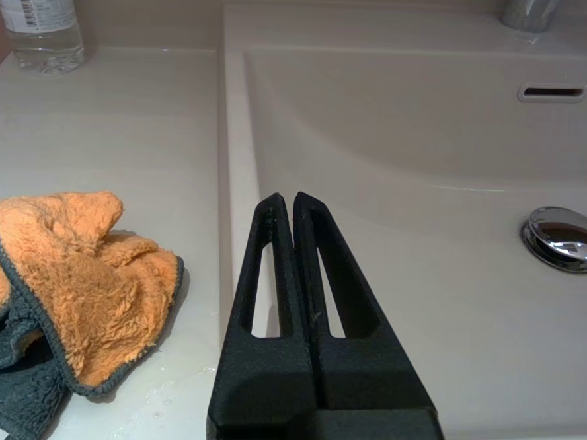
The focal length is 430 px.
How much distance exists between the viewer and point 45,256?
0.538 ft

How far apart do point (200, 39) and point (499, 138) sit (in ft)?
1.069

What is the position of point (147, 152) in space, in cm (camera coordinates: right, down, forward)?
(-11.7, -5.4, 33.5)

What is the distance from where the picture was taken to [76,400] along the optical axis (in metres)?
0.183

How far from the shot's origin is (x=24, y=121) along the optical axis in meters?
0.349

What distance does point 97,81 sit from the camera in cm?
41.2

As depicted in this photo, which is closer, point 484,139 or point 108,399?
point 108,399

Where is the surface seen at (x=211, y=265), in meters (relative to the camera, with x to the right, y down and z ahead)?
(-0.050, 0.028, 0.257)

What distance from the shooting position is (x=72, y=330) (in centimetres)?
16.5

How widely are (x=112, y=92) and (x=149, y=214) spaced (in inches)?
7.23

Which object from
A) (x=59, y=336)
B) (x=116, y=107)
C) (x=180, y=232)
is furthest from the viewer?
(x=116, y=107)

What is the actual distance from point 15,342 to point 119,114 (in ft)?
0.848

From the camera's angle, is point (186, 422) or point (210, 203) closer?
point (186, 422)

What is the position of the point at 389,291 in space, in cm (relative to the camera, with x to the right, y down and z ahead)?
(6.0, 4.6, 27.9)

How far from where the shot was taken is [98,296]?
176mm

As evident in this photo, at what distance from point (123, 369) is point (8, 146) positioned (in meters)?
0.237

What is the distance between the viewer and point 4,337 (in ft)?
0.553

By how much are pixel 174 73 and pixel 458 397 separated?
38.5 centimetres

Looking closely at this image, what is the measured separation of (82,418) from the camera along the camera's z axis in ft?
0.586

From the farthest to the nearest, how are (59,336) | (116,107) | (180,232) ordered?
1. (116,107)
2. (180,232)
3. (59,336)

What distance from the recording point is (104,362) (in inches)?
7.18

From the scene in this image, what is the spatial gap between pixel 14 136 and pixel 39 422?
0.261 metres

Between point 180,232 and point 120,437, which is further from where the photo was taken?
point 180,232
